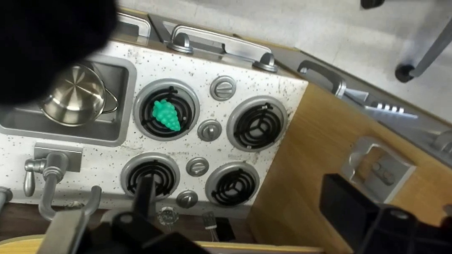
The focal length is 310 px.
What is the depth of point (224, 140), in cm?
66.6
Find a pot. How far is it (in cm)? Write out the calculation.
Pixel: (74, 98)
Opposite edges: (47, 117), (102, 80)
Apparent span = sqrt((102 - 47)^2 + (117 - 80)^2) = 66 px
Real span: about 12.8 cm
Depth = focal length * real span / apparent span = 310 * 12.8 / 66 = 60.1 cm
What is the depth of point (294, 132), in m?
0.658
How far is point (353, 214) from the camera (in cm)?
12.9
